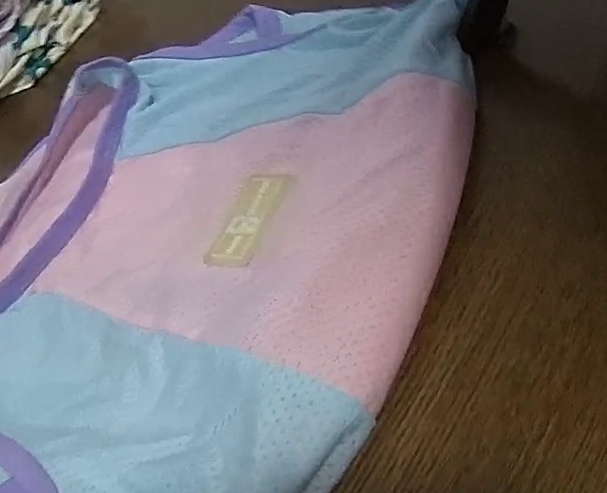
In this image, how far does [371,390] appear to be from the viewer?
16.8 cm

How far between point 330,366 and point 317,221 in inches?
2.10

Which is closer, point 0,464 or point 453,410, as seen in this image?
point 453,410

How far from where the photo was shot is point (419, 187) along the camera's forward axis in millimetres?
200

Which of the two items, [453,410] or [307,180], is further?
[307,180]

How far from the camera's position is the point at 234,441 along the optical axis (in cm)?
17.2

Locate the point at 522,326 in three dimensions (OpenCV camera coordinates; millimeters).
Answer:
(61, 20, 170)

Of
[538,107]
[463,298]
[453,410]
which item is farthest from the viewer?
[538,107]

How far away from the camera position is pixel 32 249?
0.898 feet

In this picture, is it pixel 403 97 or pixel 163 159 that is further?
pixel 163 159

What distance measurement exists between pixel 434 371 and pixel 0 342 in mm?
180

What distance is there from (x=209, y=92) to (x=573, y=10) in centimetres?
17.1

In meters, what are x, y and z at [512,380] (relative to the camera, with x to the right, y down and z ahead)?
(0.055, 0.034, 0.162)

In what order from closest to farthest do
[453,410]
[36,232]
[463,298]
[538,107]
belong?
[453,410], [463,298], [538,107], [36,232]

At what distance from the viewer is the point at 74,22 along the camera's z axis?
1.605 ft

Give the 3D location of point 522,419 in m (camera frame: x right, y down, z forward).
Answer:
(0.056, 0.042, 0.153)

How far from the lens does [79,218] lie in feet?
0.922

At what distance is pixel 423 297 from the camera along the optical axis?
0.184 metres

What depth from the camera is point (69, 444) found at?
19.2 cm

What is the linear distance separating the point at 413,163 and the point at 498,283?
49 mm

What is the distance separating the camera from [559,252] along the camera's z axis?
18.1 cm

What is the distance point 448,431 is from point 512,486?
0.023 meters

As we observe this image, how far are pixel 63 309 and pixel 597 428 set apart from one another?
19.6cm
